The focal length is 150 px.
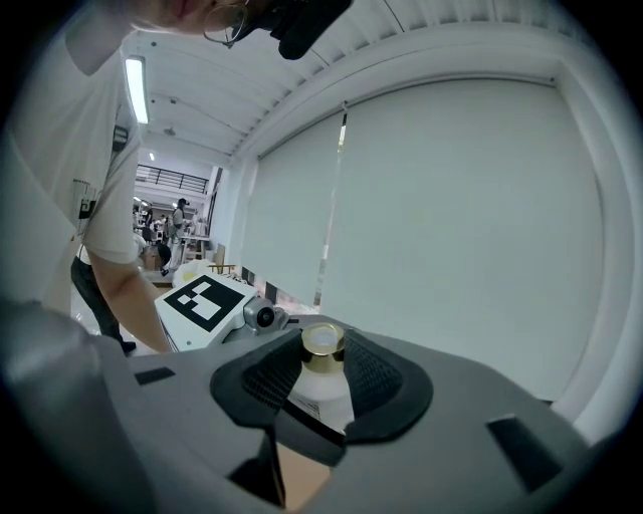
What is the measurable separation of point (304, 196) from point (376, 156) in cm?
77.3

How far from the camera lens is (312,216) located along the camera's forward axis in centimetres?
137.6

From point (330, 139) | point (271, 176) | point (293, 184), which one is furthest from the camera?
point (271, 176)

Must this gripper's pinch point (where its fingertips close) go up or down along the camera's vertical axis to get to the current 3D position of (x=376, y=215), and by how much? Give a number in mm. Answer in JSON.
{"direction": "up", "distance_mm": 331}

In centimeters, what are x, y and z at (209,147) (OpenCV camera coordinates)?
(-262.8, -252.6, 256.3)

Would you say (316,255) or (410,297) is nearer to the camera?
(410,297)

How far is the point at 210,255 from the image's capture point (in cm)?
317.0

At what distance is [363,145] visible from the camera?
1061mm

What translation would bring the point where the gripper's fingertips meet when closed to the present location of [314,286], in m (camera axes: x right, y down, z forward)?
(-0.067, 0.210, 1.197)

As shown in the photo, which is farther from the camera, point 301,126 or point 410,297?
point 301,126

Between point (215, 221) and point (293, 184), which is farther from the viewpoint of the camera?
point (215, 221)

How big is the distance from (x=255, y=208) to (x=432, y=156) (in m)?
2.333

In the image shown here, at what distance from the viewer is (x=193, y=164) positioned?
6130 millimetres

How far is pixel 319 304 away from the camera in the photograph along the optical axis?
1253 mm

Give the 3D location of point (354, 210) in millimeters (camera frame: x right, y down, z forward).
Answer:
(229, -344, 1096)

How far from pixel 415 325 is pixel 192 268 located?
3.726 metres

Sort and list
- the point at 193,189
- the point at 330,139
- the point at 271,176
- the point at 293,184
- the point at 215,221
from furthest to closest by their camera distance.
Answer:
the point at 193,189
the point at 215,221
the point at 271,176
the point at 293,184
the point at 330,139

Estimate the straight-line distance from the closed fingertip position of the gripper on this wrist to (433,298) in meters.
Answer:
0.884

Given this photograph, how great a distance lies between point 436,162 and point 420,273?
0.692m

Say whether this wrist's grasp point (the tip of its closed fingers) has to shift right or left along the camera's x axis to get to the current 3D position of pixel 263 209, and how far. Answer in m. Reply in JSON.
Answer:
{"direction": "left", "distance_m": 0.855}

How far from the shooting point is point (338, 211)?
1.190m

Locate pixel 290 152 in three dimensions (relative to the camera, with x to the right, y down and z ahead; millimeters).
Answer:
(-429, -1373, 1749)

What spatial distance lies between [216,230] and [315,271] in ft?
11.190

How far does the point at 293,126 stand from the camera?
5.483 ft

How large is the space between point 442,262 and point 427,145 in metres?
0.759

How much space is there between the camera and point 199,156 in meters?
2.576

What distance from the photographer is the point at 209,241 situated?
3.713 metres
